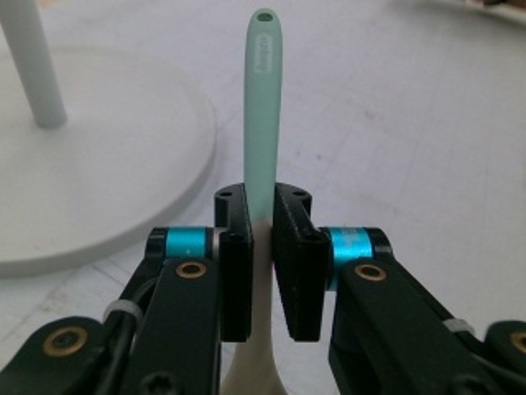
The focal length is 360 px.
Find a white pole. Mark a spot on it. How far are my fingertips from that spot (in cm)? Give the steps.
Where the fingertips would meet: at (255, 221), depth ≈ 11.4 cm
White pole: at (36, 78), depth ≈ 19.8 cm
Forward = object depth − fingertip depth = 19.8 − 11.4 = 8.4 cm
Right of the fingertips ≈ -11.5 cm
Down from the fingertips ≈ -7.4 cm
Total distance = √(forward² + right² + down²) = √(8.4² + (-11.5)² + (-7.4)²) = 16.0 cm
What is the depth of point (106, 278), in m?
0.166
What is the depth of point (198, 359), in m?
0.049
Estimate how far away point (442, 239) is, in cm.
20.1
